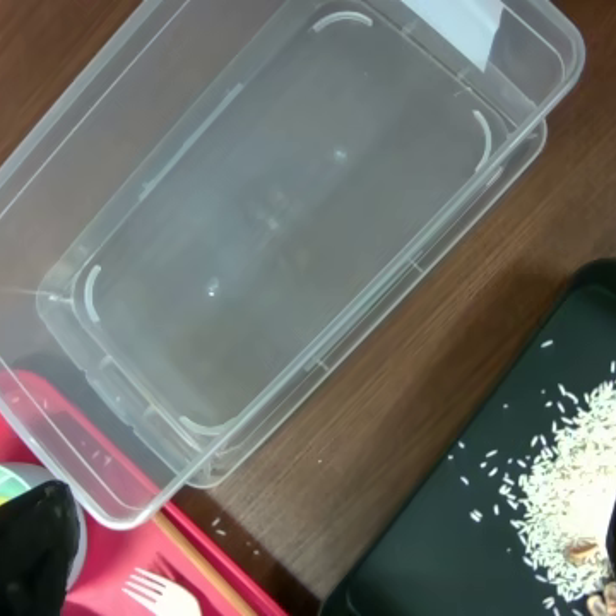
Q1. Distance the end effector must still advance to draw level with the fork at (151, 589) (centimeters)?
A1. Around 17.8 cm to go.

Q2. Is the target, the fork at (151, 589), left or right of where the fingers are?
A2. Left, as far as I can tell.

